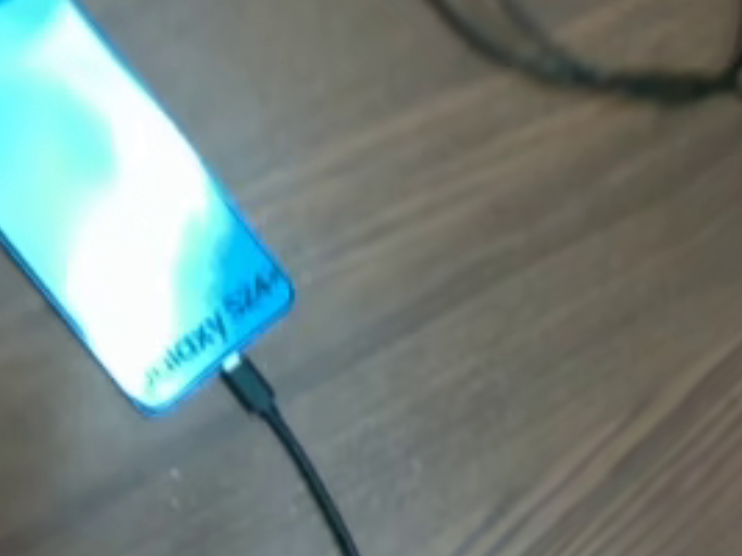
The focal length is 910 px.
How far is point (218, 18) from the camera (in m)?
0.357
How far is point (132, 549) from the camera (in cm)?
33.7
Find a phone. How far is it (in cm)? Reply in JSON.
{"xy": [70, 162], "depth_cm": 32.9}
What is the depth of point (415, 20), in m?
0.382
